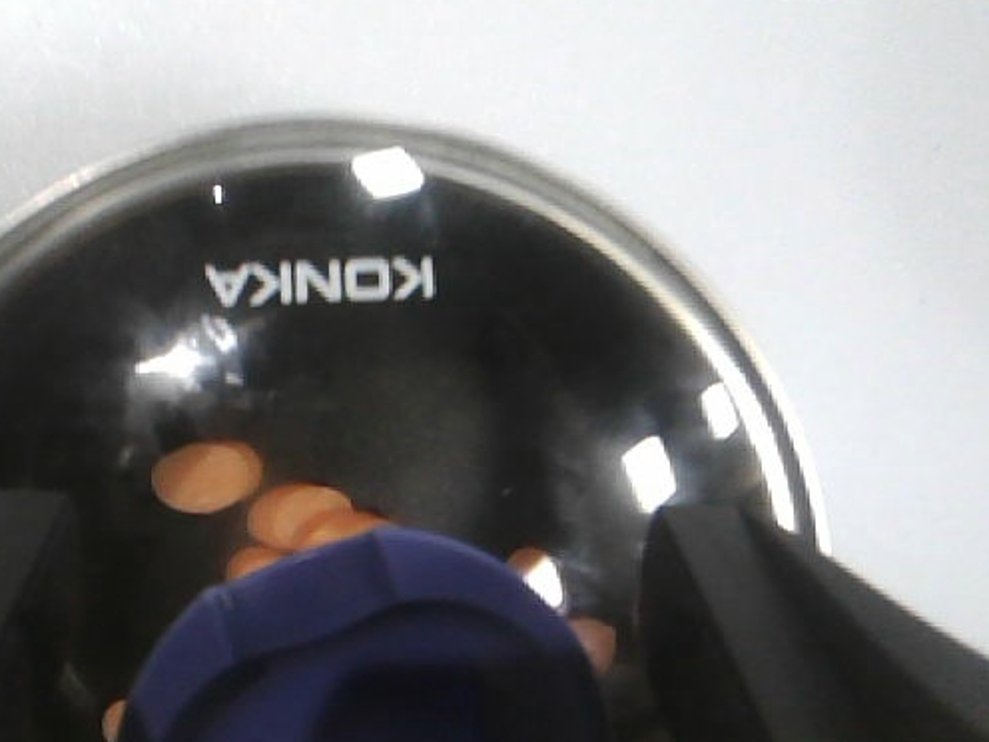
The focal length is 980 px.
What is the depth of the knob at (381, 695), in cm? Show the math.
Real span ≈ 4.3 cm
Endpoints: (130, 695), (601, 695)
Span in the image = 601 - 130 = 471 px
Depth = focal length · real span / span in the image = 980 · 4.3 / 471 = 8.9 cm
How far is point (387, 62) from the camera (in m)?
0.254
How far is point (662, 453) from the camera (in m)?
0.239
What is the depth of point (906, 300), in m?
0.270
